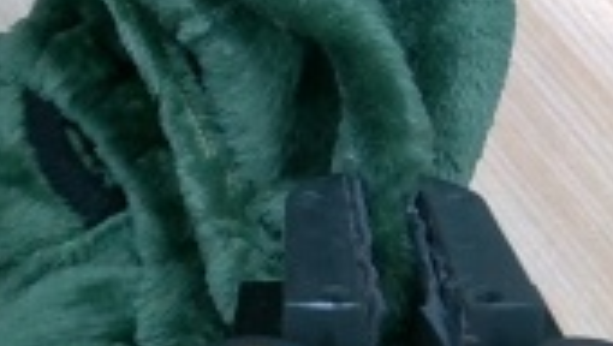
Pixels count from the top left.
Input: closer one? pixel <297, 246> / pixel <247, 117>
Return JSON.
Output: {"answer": "pixel <297, 246>"}
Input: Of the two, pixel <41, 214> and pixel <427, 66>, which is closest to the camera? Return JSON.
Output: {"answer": "pixel <427, 66>"}
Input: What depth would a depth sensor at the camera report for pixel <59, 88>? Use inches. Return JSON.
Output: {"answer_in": 7.0}
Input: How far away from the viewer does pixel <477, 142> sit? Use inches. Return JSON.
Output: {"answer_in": 4.5}
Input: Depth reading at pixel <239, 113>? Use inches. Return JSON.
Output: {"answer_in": 4.5}
